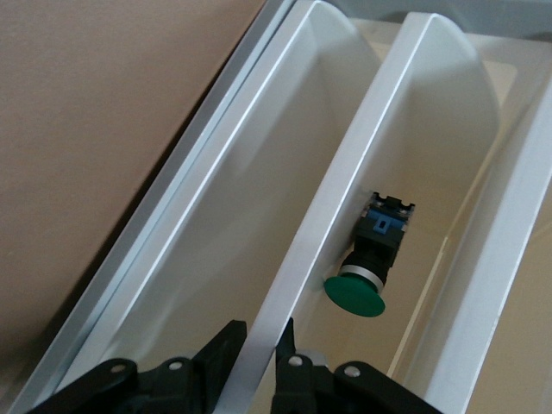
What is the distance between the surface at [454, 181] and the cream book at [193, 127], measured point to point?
This photo doesn't show any cream book.
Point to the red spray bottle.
I'd need a view that shows the red spray bottle, and this one doesn't.
